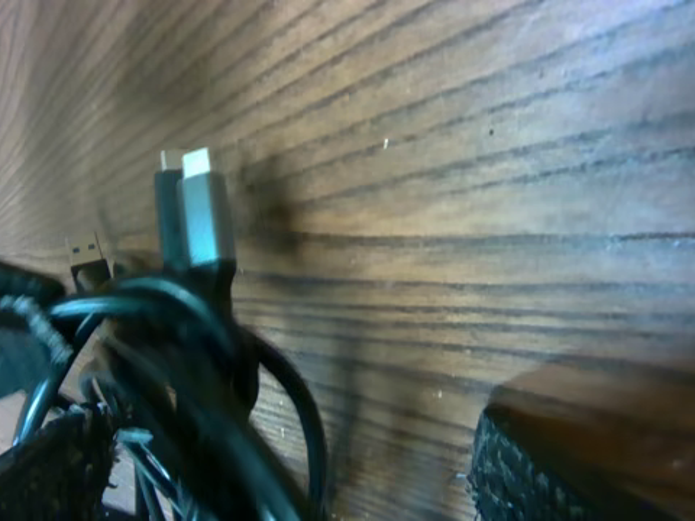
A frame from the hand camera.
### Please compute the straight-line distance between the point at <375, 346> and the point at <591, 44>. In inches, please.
2.9 in

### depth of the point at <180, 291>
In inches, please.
3.6 in

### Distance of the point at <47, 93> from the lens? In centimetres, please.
20.9 cm

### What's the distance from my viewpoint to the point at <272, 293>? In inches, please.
5.3 in

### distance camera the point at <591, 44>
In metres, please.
0.077 m

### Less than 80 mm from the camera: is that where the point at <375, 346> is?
nope

